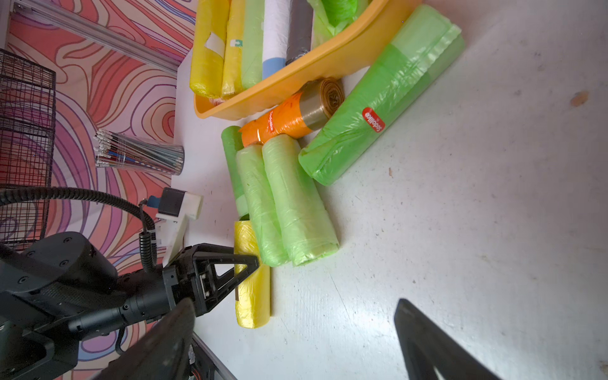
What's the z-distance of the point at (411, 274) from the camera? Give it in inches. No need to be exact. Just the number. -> 7
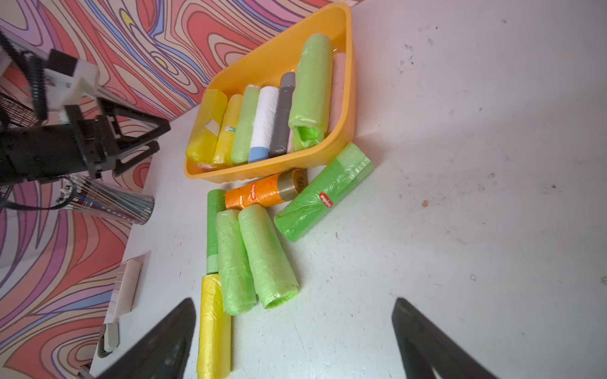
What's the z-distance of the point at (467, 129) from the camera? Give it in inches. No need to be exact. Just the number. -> 10
